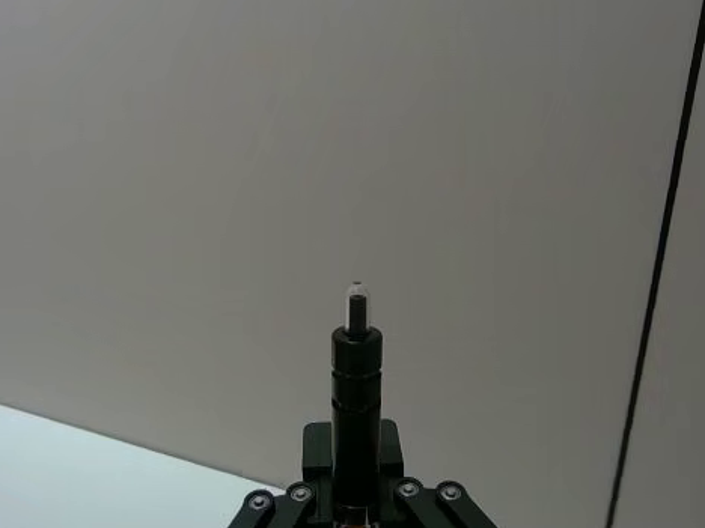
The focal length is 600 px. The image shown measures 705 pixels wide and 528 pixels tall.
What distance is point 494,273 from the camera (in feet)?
1.181

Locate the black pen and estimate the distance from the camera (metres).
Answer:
[357,403], 0.134 metres

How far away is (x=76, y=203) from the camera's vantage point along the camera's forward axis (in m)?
0.470

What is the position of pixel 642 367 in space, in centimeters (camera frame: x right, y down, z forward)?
(17.0, 6.1, 35.2)

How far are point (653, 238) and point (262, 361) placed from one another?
28.8 cm

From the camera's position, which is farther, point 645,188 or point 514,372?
point 514,372

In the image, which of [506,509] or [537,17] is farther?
[506,509]

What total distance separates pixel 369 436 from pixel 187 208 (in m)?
0.325

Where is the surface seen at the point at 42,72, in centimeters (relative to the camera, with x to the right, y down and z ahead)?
(-22.9, -14.2, 42.8)

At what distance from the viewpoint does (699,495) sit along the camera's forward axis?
0.374 meters

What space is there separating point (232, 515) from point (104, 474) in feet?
0.451

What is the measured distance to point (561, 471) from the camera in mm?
406

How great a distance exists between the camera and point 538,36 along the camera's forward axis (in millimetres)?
295

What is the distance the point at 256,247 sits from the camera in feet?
1.374

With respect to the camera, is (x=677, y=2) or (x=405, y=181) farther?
(x=405, y=181)

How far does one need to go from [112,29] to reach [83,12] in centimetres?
2.6

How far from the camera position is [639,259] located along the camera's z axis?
12.79 inches

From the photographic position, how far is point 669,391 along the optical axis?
351 mm
